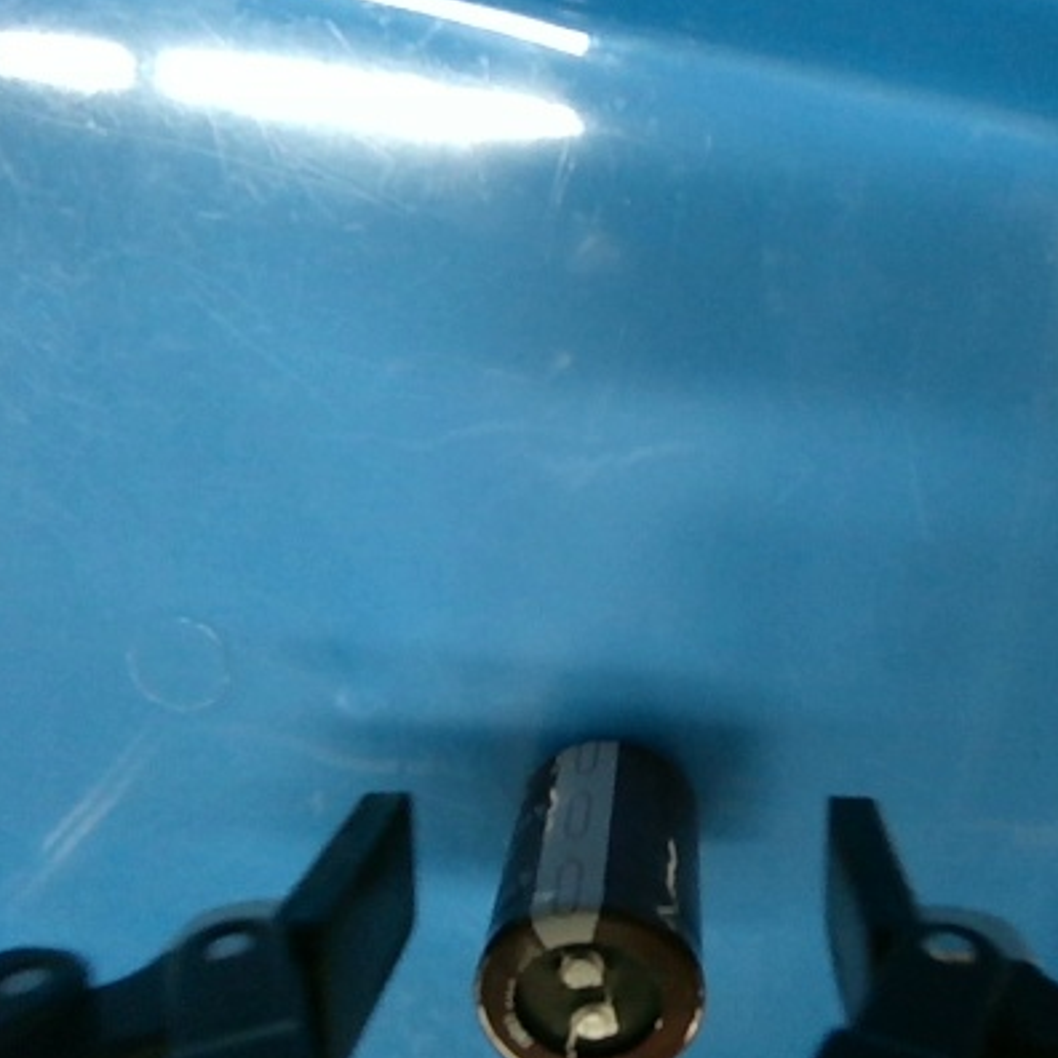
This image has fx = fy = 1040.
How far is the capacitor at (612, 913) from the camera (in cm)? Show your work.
Physical size: about 2.7 cm
Opposite edges: (495, 913), (698, 913)
Size in the image = 698 - 495 = 203 px
Depth = focal length * physical size / size in the image = 1040 * 2.7 / 203 = 13.8 cm
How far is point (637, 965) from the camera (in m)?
0.135
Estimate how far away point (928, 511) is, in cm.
15.9
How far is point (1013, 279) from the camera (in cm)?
14.9
